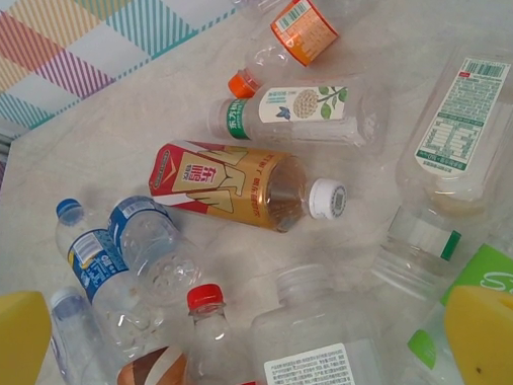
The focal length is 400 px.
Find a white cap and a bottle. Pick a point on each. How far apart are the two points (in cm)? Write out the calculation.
White cap: at (328, 196), depth: about 28.7 cm
Bottle: at (256, 187), depth: about 30.5 cm
Gap across the image: about 5.1 cm
Depth gap = 30.5 - 28.7 = 1.8 cm
Total distance = sqrt(gap across the image^2 + depth gap^2) = sqrt(5.1^2 + 1.8^2) = 5.4 cm
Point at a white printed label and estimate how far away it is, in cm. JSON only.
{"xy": [319, 373], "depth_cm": 24.5}
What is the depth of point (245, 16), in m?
0.455
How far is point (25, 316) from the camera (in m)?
0.084
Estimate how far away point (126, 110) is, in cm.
56.5
